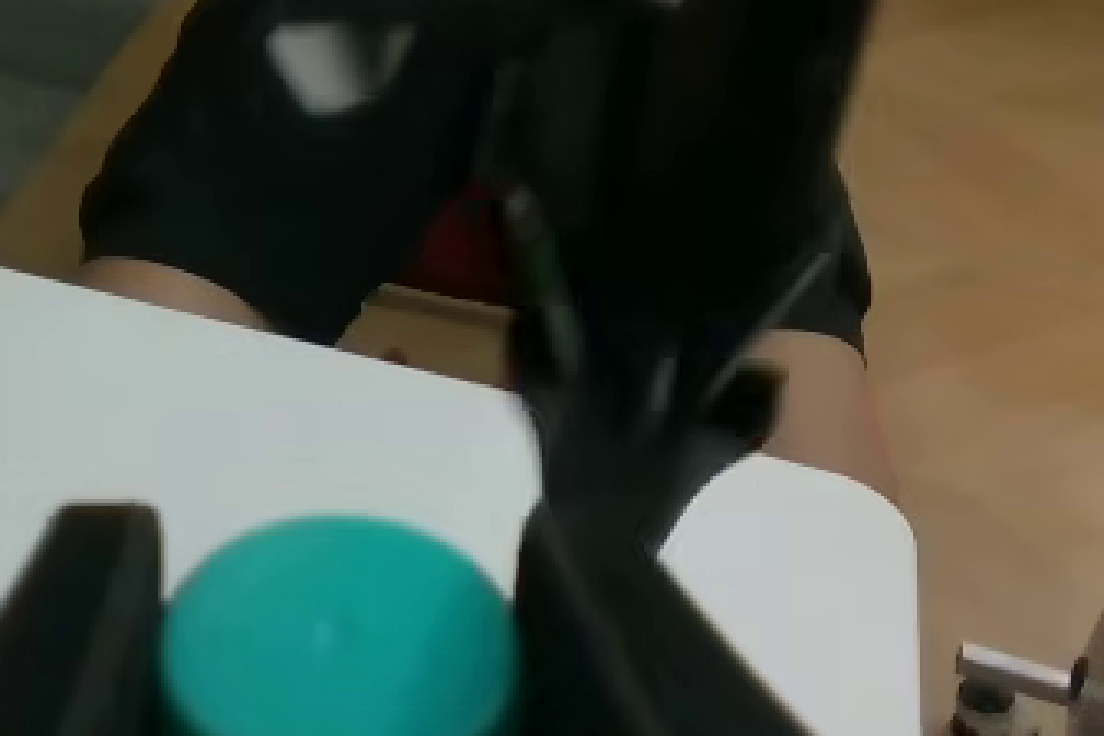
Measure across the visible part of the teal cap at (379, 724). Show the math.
Actual size ≈ 1.9 cm
Opposite edges: (167, 720), (515, 728)
Apparent size = √((515 - 167)² + (728 - 720)²) = 348 px
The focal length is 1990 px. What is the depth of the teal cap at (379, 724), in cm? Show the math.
Depth = focal length · actual size / apparent size = 1990 · 1.9 / 348 = 10.9 cm
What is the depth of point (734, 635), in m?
0.61
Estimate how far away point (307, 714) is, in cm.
10.5
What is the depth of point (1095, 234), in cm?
218.3
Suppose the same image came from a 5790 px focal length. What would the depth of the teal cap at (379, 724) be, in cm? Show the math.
Depth = focal length · actual size / apparent size = 5790 · 1.9 / 348 = 31.6 cm
